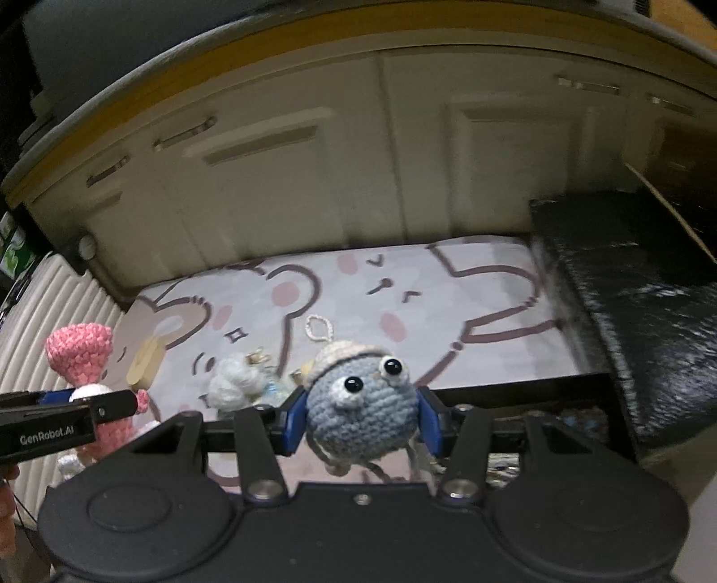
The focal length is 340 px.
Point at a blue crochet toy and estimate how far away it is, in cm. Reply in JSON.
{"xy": [362, 406], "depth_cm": 10.9}
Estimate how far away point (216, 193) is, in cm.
44.0
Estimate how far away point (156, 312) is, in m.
0.52
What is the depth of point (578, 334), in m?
0.32
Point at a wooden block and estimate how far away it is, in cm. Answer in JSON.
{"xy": [150, 355], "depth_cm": 42.5}
